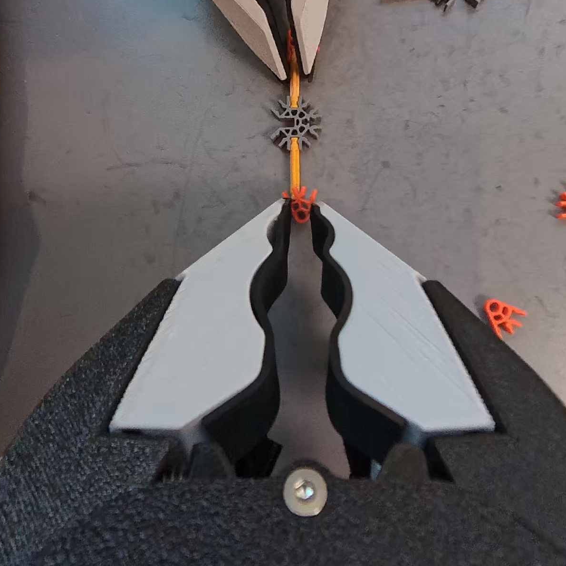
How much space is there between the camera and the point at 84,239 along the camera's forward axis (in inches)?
6.78

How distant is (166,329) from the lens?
8.5cm

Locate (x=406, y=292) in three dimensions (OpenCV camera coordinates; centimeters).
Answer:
(3.0, 0.1, 9.2)

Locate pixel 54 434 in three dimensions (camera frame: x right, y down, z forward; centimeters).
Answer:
(-3.7, 2.4, 6.8)

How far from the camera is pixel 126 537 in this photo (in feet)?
0.17

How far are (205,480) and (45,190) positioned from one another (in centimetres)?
16.4

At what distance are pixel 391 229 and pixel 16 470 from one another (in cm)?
13.1

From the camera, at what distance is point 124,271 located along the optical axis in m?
0.17

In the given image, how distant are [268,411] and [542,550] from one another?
0.04 metres

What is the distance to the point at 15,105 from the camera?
17.5 cm

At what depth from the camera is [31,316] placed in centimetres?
17.7

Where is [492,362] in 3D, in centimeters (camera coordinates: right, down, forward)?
(4.1, 1.5, 7.5)

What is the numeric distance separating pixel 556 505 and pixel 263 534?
0.04 m

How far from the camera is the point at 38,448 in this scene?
6.6 centimetres

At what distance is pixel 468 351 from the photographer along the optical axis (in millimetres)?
77

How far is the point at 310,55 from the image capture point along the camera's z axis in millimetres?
141
